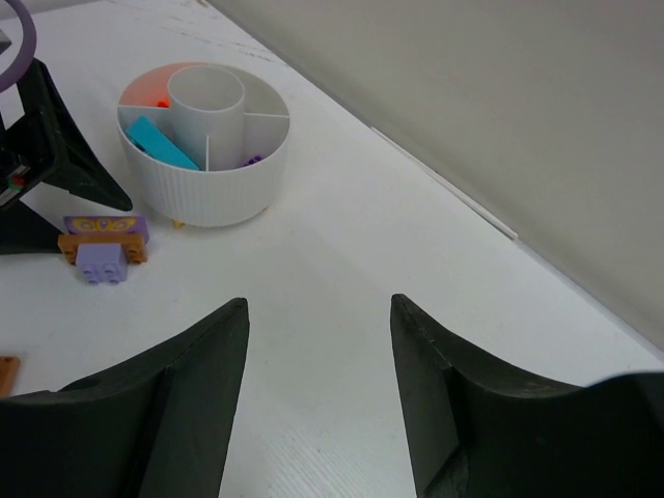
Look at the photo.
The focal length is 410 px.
How far off is the point at <269, 438> from the point at <253, 142>?
Options: 0.262 m | 0.126 m
0.262 m
Please tell me the depth of the point at <529, 321> as seen from the camera.
Options: 0.264 m | 0.430 m
0.430 m
Please report the distance between the lens and the point at <617, 208>.
Options: 0.241 m | 0.138 m | 0.420 m | 0.079 m
0.420 m
Please tell me the depth of the point at <234, 330> as seen from the camera.
Options: 0.494 m | 0.972 m | 0.128 m | 0.251 m
0.128 m
How much further away from here is the point at <478, 339> than the point at <182, 173>?
Options: 0.215 m | 0.343 m | 0.084 m | 0.135 m
0.084 m
Find the distance between the point at <269, 438> and the camera.
Options: 0.313 m | 0.501 m | 0.804 m
0.313 m
